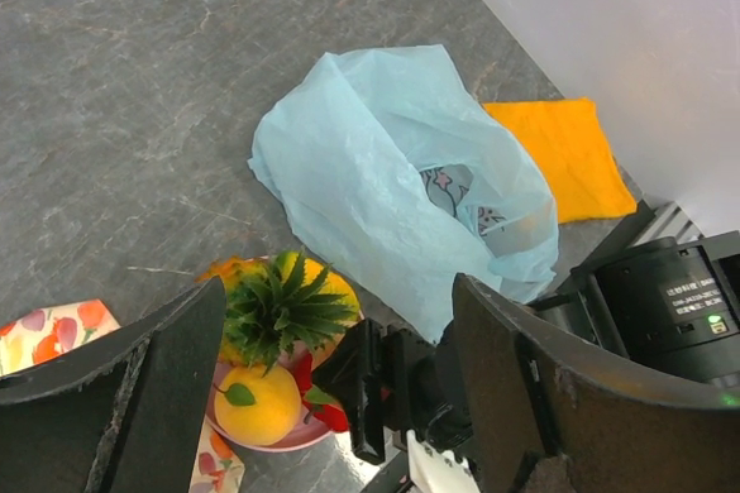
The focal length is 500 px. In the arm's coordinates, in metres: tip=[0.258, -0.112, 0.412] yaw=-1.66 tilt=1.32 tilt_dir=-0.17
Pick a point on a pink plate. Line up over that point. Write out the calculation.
Pink plate: at (308, 434)
Where the gripper would land: (227, 395)
Offset right in the image ≈ 0.086 m
Offset up in the image ≈ -0.030 m
Image right, in the arm's axes = (cos(yaw), sin(yaw)) = (cos(-1.66), sin(-1.66)) = (-0.089, -0.996)
Image up, in the arm's axes = (-sin(yaw), cos(yaw)) = (0.996, -0.089)
Move = offset right · image right + offset up · image up = 0.086 · (-0.089, -0.996) + (-0.030) · (0.996, -0.089) = (-0.038, -0.083) m
Goal = tip + move = (0.258, -0.112) + (-0.038, -0.083) = (0.220, -0.195) m
Length of the move = √((-0.038)² + (-0.083)²) = 0.091 m
Lined up to begin with (within 0.02 m)? 0.091 ≥ 0.02, so no
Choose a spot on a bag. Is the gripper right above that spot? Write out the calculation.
Bag: at (381, 130)
Where the gripper would land: (227, 395)
Offset right in the image ≈ 0.125 m
Offset up in the image ≈ 0.257 m
Image right, in the arm's axes = (cos(yaw), sin(yaw)) = (cos(-1.66), sin(-1.66)) = (-0.089, -0.996)
Image up, in the arm's axes = (-sin(yaw), cos(yaw)) = (0.996, -0.089)
Move = offset right · image right + offset up · image up = 0.125 · (-0.089, -0.996) + 0.257 · (0.996, -0.089) = (0.245, -0.147) m
Goal = tip + move = (0.258, -0.112) + (0.245, -0.147) = (0.503, -0.259) m
Length of the move = √(0.245² + (-0.147)²) = 0.286 m
Lined up (within 0.02 m)? 0.286 ≥ 0.02, so no
